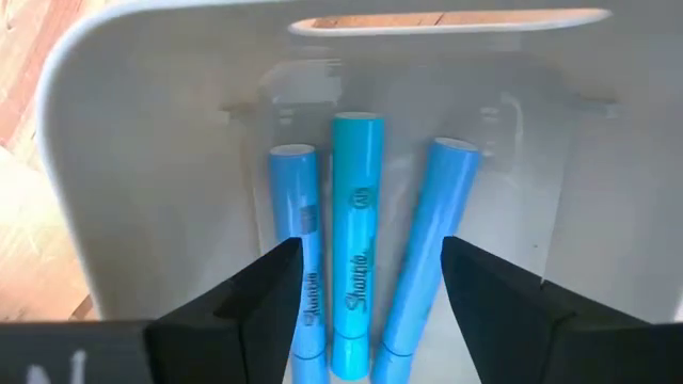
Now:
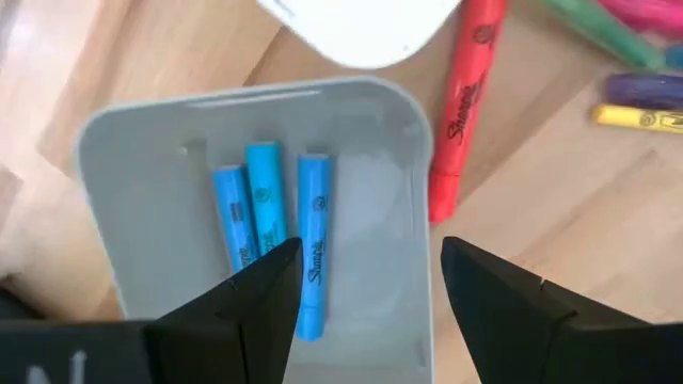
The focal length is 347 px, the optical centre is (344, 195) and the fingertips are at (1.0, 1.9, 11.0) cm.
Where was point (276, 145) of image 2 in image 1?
[384, 123]
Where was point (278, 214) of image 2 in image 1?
[377, 228]
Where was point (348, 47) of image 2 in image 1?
out of view
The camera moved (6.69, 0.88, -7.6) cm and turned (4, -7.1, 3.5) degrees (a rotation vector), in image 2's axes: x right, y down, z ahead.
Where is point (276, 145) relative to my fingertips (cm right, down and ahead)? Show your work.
Match in image 1: (384, 123)
Lens distortion: small
With the camera's turn undone = (384, 123) rotated by (-4, 7.1, -3.5) degrees = (424, 143)
Disparity in x = 424 - 276 = 148 px
Pixels from centre = 424 - 344 = 80 px
Depth = (focal length * move right - pixels from centre * move ahead) / disparity = (347 * 6.69 - 80 * (-7.6)) / 148 = (2321.43 - (-608)) / 148 = 2929.43 / 148 = 19.8 cm
Right of the camera = (x - centre x) * depth / focal length = (276 - 344) * 19.8 / 347 = -3.9 cm
Down from the camera = (y - centre y) * depth / focal length = (145 - 195) * 19.8 / 347 = -2.9 cm
From the fingertips = (right, down, depth) - fingertips = (-3.9, -2.9, 19.8) - (1.0, 1.9, 11.0) = (-4.9, -4.8, 8.8) cm
Is that point where the fingertips would close? no
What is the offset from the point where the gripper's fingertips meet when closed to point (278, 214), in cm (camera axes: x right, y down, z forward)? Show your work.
Match in image 1: (377, 228)
Lens distortion: small
With the camera's turn undone = (377, 228) rotated by (-4, 7.1, -3.5) degrees = (424, 250)
Disparity in x = 424 - 278 = 146 px
Pixels from centre = 424 - 344 = 80 px
Depth = (focal length * move right - pixels from centre * move ahead) / disparity = (347 * 6.69 - 80 * (-7.6)) / 146 = (2321.43 - (-608)) / 146 = 2929.43 / 146 = 20.1 cm
Right of the camera = (x - centre x) * depth / focal length = (278 - 344) * 20.1 / 347 = -3.8 cm
Down from the camera = (y - centre y) * depth / focal length = (214 - 195) * 20.1 / 347 = 1.1 cm
From the fingertips = (right, down, depth) - fingertips = (-3.8, 1.1, 20.1) - (1.0, 1.9, 11.0) = (-4.8, -0.8, 9.1) cm
Is that point where the fingertips would close? no
